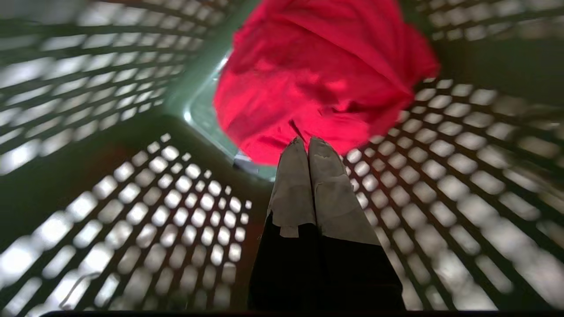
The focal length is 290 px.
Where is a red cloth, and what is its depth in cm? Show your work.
Position in the image: (329, 60)
Endpoints: (219, 82), (417, 82)
Size in pixels = 417 − 219 = 198 px
Actual size ≈ 23.8 cm
Distance = focal length × actual size / size in pixels = 290 × 23.8 / 198 = 34.9 cm
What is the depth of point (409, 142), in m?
0.32
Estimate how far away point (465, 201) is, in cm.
23.5
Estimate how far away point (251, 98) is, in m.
0.34
